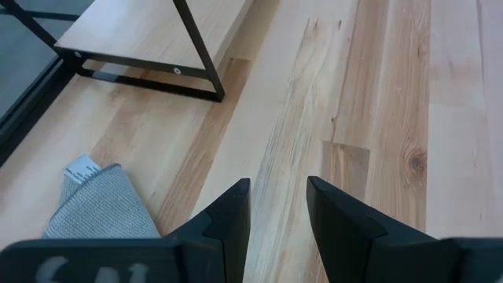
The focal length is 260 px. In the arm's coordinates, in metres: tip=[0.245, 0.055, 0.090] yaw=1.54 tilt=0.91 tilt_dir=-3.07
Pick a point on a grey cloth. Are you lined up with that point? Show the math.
Grey cloth: pixel (102, 206)
Where the gripper would land if lowered straight down: (284, 238)
Error right in the image ≈ -0.138 m
Error up in the image ≈ 0.020 m
Image right, in the arm's axes = (cos(yaw), sin(yaw)) = (cos(1.54), sin(1.54)) = (0.031, 1.000)
Image up, in the arm's axes = (-sin(yaw), cos(yaw)) = (-1.000, 0.031)
Move = error right × image right + error up × image up = -0.138 × (0.031, 1.000) + 0.020 × (-1.000, 0.031) = (-0.024, -0.137) m
New position = tip + move = (0.245, 0.055) + (-0.024, -0.137) = (0.221, -0.082) m
Distance to move = √((-0.024)² + (-0.137)²) = 0.139 m
Lined up (within 0.02 m)? 0.139 ≥ 0.02, so no
